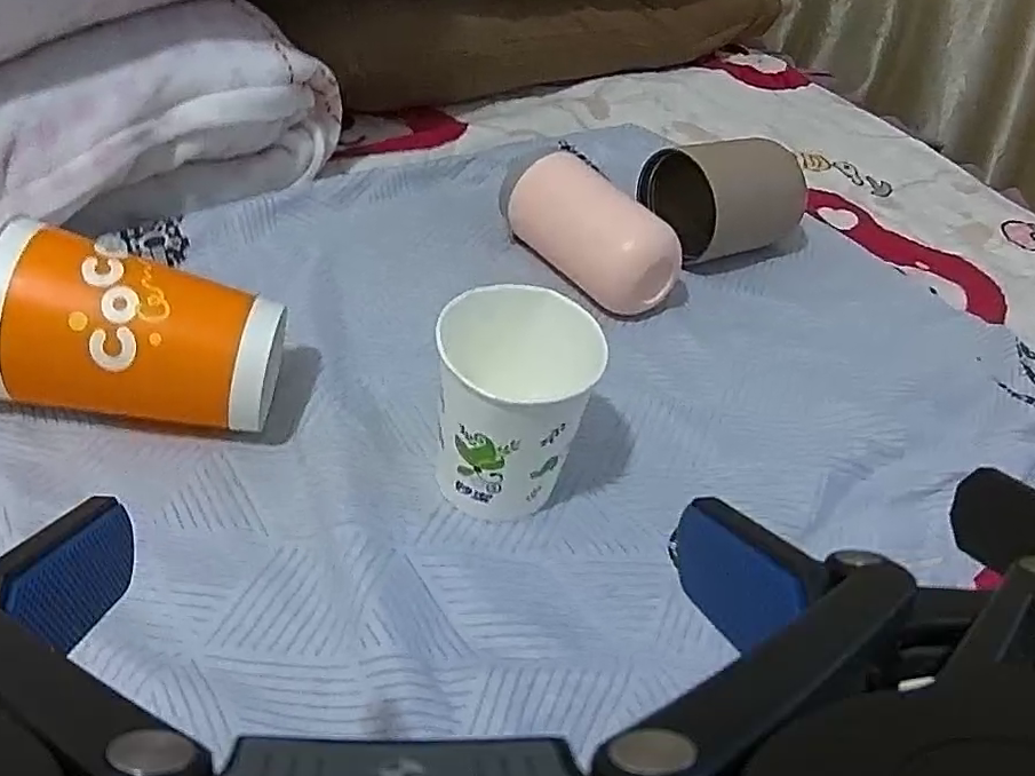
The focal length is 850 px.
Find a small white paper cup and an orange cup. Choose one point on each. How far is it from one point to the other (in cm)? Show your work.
Small white paper cup: pixel (522, 356), depth ≈ 35.4 cm
Orange cup: pixel (71, 325), depth ≈ 34.6 cm
Difference across the image ≈ 19.2 cm
Depth difference = 35.4 - 34.6 = 0.8 cm
Straight-line distance = sqrt(difference across the image^2 + depth difference^2) = sqrt(19.2^2 + 0.8^2) = 19.2 cm
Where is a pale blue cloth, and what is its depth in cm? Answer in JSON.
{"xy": [305, 588], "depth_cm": 31.9}
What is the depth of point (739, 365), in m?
0.459
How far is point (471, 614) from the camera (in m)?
0.315
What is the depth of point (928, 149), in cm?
84.2
